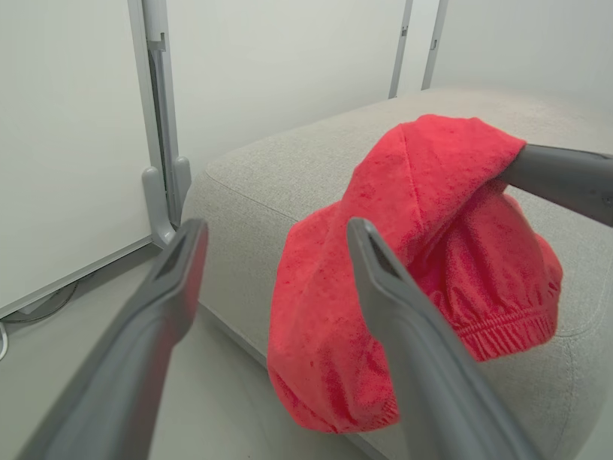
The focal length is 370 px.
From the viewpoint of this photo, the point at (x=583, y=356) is 31.2 centimetres away.
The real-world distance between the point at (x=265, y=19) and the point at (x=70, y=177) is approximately 56.6 centimetres.
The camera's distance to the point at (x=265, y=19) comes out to 83.9 centimetres.
